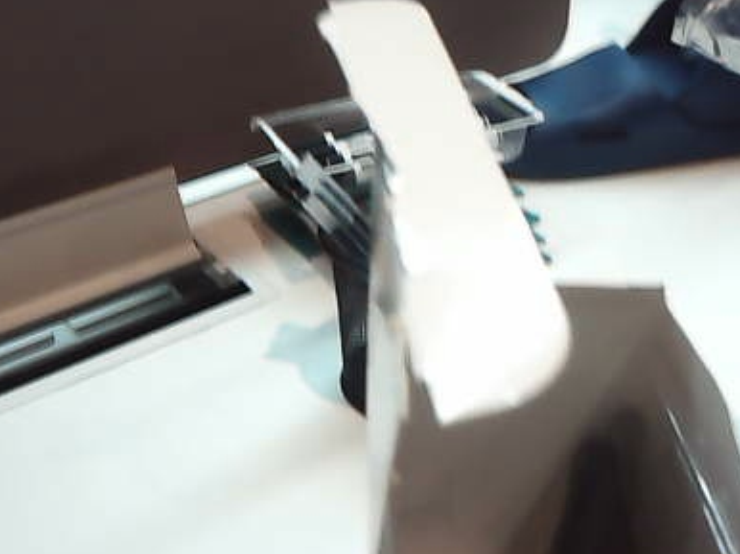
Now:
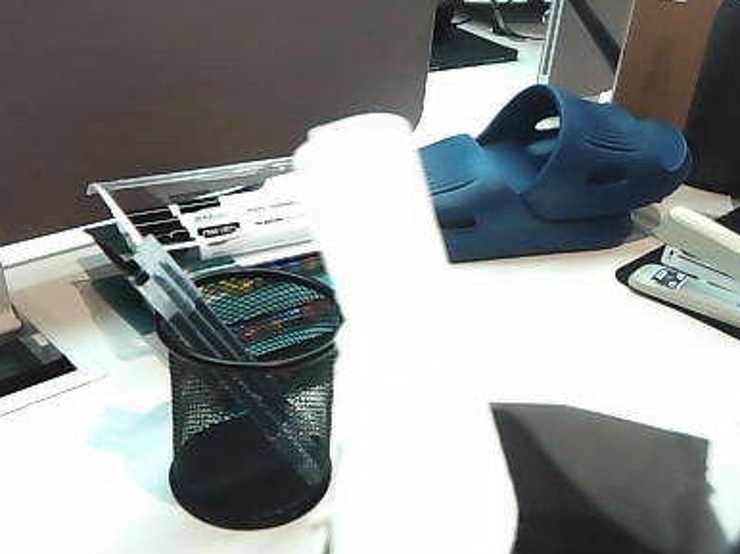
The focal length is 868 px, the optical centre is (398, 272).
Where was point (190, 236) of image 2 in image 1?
[345, 162]
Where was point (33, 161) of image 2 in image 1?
[199, 105]
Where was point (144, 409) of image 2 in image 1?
[314, 324]
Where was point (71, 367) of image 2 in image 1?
[247, 288]
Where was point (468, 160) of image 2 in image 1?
[618, 69]
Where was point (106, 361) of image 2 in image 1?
[277, 284]
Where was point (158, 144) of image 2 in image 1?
[309, 80]
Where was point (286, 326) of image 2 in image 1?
hidden
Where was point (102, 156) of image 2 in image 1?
[260, 95]
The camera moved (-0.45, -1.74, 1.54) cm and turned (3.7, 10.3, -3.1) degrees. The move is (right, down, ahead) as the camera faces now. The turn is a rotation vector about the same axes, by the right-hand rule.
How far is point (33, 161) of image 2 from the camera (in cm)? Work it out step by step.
Match in image 1: (199, 105)
Lens distortion: small
Corrected for the turn = (199, 105) rotated by (-3.7, -10.3, 3.1) degrees = (38, 139)
Parallax in y = 139 - 161 = -22 px
Pixels from centre = 139 - 272 = -133 px
Depth = (focal length * move down - pixels from centre * move ahead) / parallax = (868 * (-1.74) - (-133) * 1.54) / (-22) = (-1510.32 - (-204.82)) / (-22) = -1305.5 / (-22) = 59.3 cm
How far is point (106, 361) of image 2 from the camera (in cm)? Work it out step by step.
Match in image 1: (277, 284)
Lens distortion: small
Corrected for the turn = (277, 284) rotated by (-3.7, -10.3, 3.1) degrees = (109, 331)
Parallax in y = 331 - 361 = -30 px
Pixels from centre = 331 - 272 = 59 px
Depth = (focal length * move down - pixels from centre * move ahead) / parallax = (868 * (-1.74) - 59 * 1.54) / (-30) = (-1510.32 - 90.86) / (-30) = -1601.18 / (-30) = 53.4 cm
